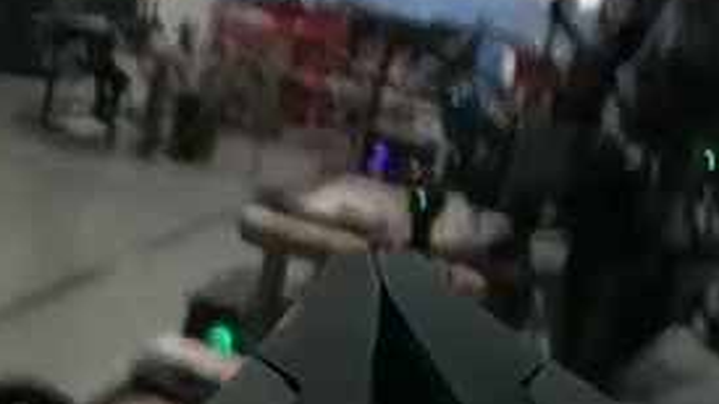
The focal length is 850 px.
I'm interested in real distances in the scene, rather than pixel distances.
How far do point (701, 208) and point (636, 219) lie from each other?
0.127ft

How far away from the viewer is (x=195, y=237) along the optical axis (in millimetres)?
4598

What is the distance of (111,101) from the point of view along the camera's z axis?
5759 millimetres

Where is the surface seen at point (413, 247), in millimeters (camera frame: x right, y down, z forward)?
(131, 113, 2191)

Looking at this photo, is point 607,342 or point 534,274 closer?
point 607,342

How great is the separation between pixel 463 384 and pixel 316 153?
541.3cm

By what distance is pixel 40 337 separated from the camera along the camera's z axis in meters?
3.057

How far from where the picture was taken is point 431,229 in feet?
7.744

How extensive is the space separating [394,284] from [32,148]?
565.7cm

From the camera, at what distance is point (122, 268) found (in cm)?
392.5

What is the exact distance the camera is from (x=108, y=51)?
18.791 feet

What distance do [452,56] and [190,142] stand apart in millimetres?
1847

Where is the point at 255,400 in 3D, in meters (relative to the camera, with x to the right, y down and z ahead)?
(-0.008, 0.015, 0.068)

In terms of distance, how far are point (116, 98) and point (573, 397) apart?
5.981m

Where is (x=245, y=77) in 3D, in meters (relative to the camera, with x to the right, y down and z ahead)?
(-0.762, -0.827, 5.539)

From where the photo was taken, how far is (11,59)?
18.007 feet

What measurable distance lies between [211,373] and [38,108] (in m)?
5.431

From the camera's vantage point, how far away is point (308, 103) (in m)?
5.425

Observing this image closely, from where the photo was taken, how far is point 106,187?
509.3 centimetres
